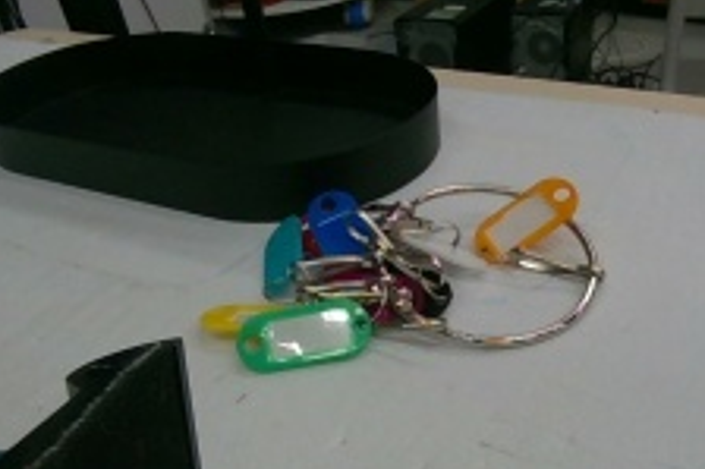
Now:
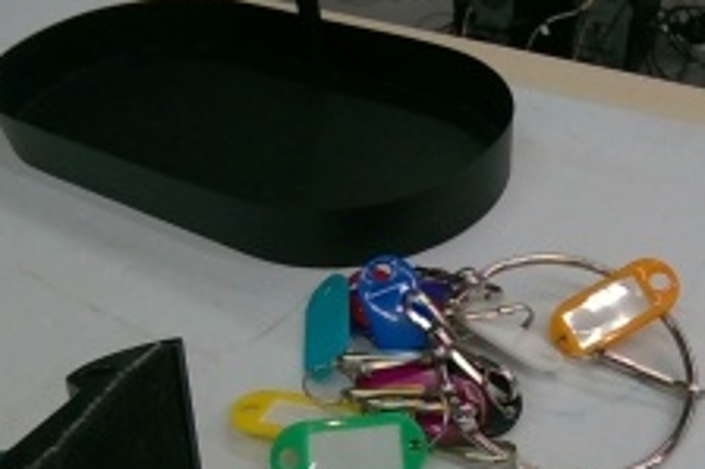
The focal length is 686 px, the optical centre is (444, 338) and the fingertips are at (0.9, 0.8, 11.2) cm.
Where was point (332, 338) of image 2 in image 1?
[286, 259]
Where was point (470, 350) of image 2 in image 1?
[405, 253]
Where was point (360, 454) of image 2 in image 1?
[314, 338]
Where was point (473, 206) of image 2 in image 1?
[409, 165]
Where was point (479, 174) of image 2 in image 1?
[410, 134]
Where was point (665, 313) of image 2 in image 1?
[569, 219]
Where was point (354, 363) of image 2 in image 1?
[305, 267]
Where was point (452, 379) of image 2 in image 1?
[391, 275]
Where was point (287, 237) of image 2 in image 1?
[248, 192]
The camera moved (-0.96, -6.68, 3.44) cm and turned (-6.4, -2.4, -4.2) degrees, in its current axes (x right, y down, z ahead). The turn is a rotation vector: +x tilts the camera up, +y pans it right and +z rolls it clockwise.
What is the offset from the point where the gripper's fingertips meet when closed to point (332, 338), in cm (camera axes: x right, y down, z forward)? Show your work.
Same point in image 1: (286, 259)
Lens distortion: small
With the camera's turn undone = (286, 259) rotated by (6.4, 2.4, 4.2) degrees = (322, 171)
Disparity in y = 171 - 338 = -167 px
Pixels from centre = 171 - 338 = -167 px
Depth = (focal length · move down - pixels from centre · move ahead) / disparity = (686 · (-6.68) - (-167) · 3.44) / (-167) = (-4582.48 - (-574.48)) / (-167) = -4008 / (-167) = 24.0 cm
Right of the camera = (x - centre x) · depth / focal length = (332 - 444) · 24.0 / 686 = -3.9 cm
Down from the camera = (y - centre y) · depth / focal length = (338 - 338) · 24.0 / 686 = 0.0 cm
From the fingertips = (right, down, depth) - fingertips = (-3.9, 0.0, 24.0) - (0.9, 0.8, 11.2) = (-4.8, -0.8, 12.8) cm
Would the fingertips close on that exact spot? no
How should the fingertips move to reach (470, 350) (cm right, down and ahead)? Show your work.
Same point in image 1: (405, 253)
Lens distortion: small
With the camera's turn undone = (405, 253) rotated by (6.4, 2.4, 4.2) degrees = (443, 172)
Disparity in y = 172 - 350 = -178 px
Pixels from centre = 172 - 338 = -166 px
Depth = (focal length · move down - pixels from centre · move ahead) / disparity = (686 · (-6.68) - (-166) · 3.44) / (-178) = (-4582.48 - (-571.04)) / (-178) = -4011.44 / (-178) = 22.5 cm
Right of the camera = (x - centre x) · depth / focal length = (470 - 444) · 22.5 / 686 = 0.9 cm
Down from the camera = (y - centre y) · depth / focal length = (350 - 338) · 22.5 / 686 = 0.4 cm
From the fingertips = (right, down, depth) - fingertips = (0.9, 0.4, 22.5) - (0.9, 0.8, 11.2) = (0.0, -0.4, 11.3) cm
Would the fingertips close on that exact spot? no
